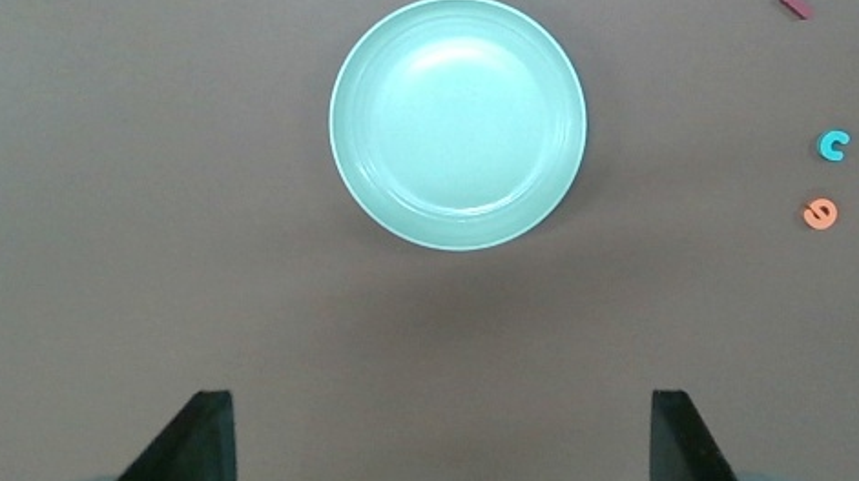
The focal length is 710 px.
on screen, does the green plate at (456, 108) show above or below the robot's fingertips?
Above.
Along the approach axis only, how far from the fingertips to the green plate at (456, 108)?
15.7 in.
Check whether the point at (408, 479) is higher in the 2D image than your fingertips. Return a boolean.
False.
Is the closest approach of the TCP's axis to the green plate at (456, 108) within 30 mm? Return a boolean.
False
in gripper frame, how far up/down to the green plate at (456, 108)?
2.0 in up.
